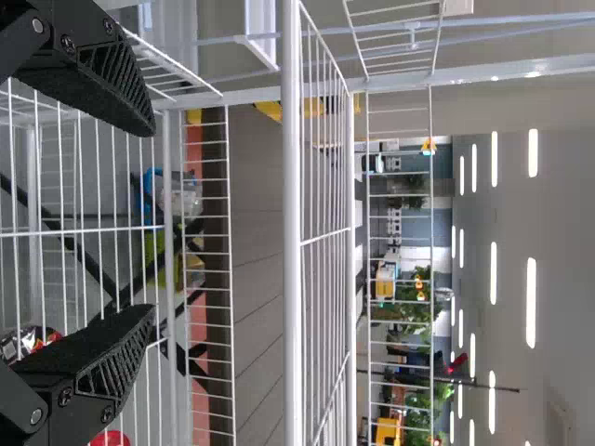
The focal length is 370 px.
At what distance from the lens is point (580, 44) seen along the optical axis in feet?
4.005

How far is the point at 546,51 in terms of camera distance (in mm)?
1252

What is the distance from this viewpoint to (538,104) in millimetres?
1474

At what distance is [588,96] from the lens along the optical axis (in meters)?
1.375

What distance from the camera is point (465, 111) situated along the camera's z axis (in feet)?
5.135

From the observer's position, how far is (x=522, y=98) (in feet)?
4.580

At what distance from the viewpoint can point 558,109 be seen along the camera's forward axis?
1546 mm

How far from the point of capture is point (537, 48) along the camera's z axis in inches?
49.59
